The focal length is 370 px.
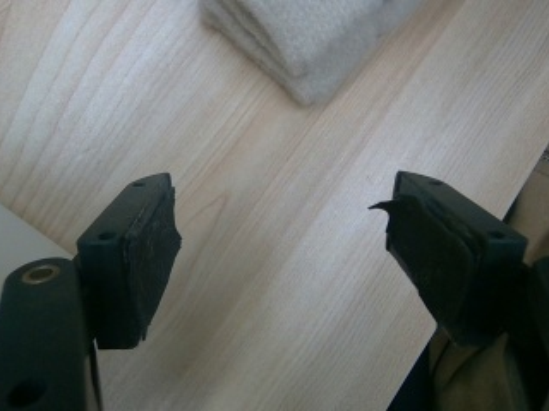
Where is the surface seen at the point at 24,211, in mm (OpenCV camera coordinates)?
(-112, 3, 160)

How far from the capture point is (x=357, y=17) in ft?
0.582

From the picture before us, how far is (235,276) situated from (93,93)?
0.357 ft

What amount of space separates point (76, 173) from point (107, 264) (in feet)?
0.373

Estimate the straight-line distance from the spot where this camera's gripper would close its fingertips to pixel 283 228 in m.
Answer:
0.067

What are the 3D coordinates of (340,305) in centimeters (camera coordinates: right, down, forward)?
(3.2, 4.9, 18.2)

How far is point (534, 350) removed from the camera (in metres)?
0.067

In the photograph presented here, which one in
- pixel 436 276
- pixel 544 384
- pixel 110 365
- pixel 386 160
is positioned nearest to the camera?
pixel 544 384

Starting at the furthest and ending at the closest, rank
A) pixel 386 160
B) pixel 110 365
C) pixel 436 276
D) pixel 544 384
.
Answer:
pixel 386 160 → pixel 110 365 → pixel 436 276 → pixel 544 384

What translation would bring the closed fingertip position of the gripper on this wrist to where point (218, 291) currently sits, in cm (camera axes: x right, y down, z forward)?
(-3.1, 3.4, 6.0)

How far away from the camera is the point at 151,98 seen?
0.567ft

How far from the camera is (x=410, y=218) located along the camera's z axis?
99 millimetres

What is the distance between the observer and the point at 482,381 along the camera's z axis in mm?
222

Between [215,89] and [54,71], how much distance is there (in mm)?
75

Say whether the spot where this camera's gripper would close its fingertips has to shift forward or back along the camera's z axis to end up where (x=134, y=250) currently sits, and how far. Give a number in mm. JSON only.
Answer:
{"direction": "back", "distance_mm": 38}

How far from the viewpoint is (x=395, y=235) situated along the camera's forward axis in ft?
0.357

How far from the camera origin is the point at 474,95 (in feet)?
0.659

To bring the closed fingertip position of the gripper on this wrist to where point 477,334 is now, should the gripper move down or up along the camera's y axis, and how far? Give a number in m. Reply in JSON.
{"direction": "down", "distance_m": 0.021}

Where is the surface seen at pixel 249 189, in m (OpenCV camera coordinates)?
(-0.012, -0.008, 0.178)

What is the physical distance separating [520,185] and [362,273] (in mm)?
99

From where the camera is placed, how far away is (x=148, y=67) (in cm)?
17.4

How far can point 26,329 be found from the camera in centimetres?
5.6

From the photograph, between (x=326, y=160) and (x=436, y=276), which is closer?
(x=436, y=276)

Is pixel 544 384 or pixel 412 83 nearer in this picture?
pixel 544 384

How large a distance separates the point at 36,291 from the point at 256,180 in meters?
0.123

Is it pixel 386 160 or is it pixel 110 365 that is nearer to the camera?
pixel 110 365

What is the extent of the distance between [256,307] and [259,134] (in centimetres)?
8.3
